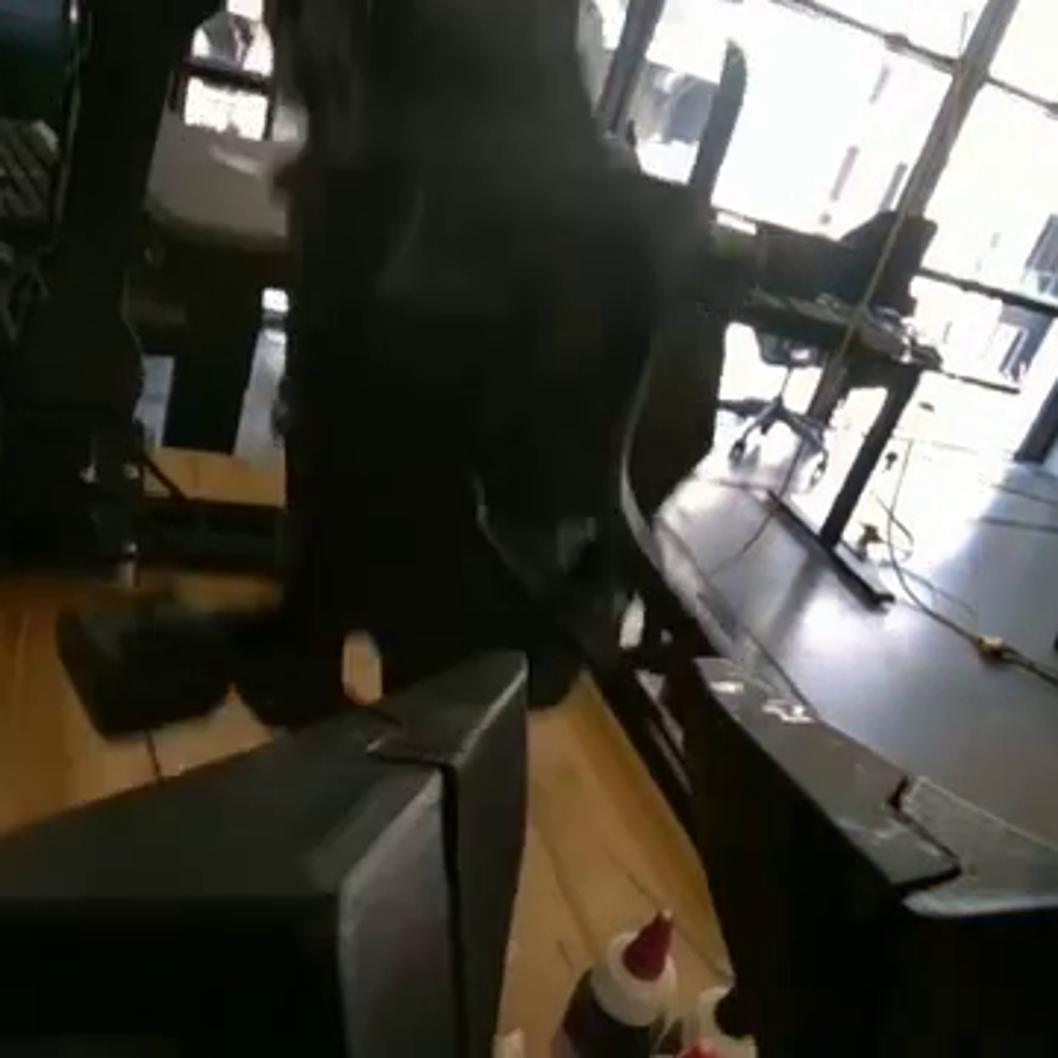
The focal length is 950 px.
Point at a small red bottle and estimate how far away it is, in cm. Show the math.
Position in the image: (621, 980)
Edge pixels: (582, 976), (670, 1001)
Size in the image = sqrt((670 - 582)**2 + (1001 - 976)**2) = 91 px
Physical size ~ 3.2 cm
Depth = focal length * physical size / size in the image = 950 * 3.2 / 91 = 33.4 cm
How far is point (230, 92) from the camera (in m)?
2.96
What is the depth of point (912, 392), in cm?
293.7
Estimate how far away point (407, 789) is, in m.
0.07
